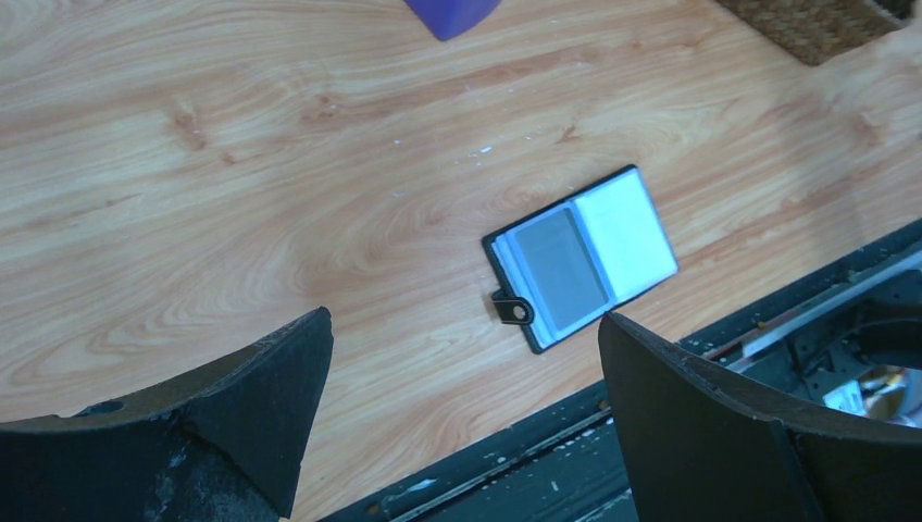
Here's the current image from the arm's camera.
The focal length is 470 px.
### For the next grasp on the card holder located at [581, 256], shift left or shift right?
right

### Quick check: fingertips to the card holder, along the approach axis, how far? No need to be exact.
~0.16 m

